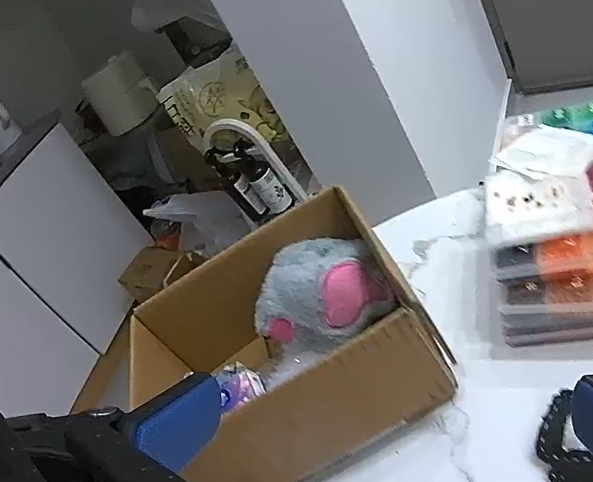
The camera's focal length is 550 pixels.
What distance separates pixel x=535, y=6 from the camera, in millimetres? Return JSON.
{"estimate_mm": 1591}
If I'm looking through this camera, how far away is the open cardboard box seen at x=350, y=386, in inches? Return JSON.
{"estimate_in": 12.0}
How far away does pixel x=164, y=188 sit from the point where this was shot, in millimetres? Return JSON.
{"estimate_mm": 2007}
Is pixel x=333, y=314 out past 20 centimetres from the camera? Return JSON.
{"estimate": true}
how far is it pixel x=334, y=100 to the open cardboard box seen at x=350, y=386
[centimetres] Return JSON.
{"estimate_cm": 82.0}
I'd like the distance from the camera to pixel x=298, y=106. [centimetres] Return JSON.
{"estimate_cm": 108.3}
